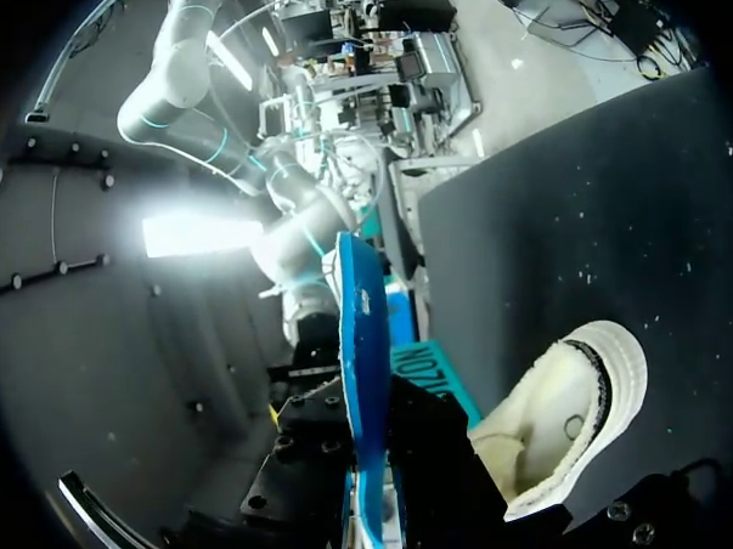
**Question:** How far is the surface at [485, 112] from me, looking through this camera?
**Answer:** 126.2 centimetres.

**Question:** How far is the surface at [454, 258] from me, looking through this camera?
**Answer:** 44.0 centimetres.

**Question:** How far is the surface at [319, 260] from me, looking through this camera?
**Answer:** 41.2 centimetres.

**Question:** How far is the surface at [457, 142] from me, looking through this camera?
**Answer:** 182.6 centimetres.

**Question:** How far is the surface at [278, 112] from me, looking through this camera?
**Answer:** 417.7 centimetres.

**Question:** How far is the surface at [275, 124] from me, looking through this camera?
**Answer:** 428.8 centimetres.

